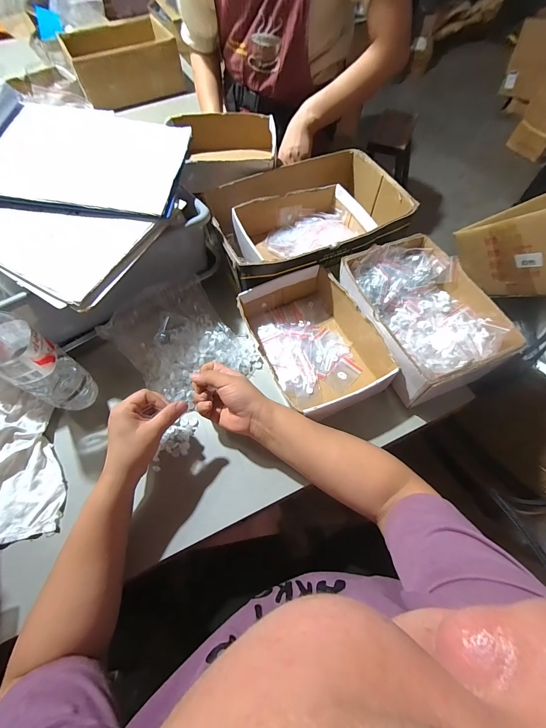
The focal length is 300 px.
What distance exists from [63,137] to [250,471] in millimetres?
589

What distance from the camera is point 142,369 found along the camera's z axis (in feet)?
1.558

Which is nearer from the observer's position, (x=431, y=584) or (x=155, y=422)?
(x=431, y=584)

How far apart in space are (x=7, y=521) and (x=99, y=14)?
1.581 metres

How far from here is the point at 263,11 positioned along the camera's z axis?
639 millimetres

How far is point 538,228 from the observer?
413 millimetres

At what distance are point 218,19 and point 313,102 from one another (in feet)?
0.959

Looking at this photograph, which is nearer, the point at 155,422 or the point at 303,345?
the point at 155,422

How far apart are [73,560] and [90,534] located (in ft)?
0.096

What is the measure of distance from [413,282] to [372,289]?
7.4cm

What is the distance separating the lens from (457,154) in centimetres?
196.6

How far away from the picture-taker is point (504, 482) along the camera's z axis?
59.4cm

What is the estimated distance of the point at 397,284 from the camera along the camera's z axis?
50.2cm

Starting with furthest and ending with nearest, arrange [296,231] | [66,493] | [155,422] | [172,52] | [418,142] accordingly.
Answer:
[418,142] → [172,52] → [296,231] → [66,493] → [155,422]

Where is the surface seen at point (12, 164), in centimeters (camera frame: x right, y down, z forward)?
(-37.8, -28.8, 44.6)

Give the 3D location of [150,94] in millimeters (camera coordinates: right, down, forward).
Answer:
(-398, -869, 1005)

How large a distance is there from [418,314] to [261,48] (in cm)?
70.1

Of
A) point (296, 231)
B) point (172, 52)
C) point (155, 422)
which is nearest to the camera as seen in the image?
point (155, 422)

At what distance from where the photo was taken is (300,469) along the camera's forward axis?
0.380 meters

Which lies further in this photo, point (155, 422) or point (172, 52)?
point (172, 52)

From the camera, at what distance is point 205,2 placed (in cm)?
68.8

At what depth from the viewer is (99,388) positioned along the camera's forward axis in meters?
0.496

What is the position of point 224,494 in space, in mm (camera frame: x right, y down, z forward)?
(-69, 185, 409)
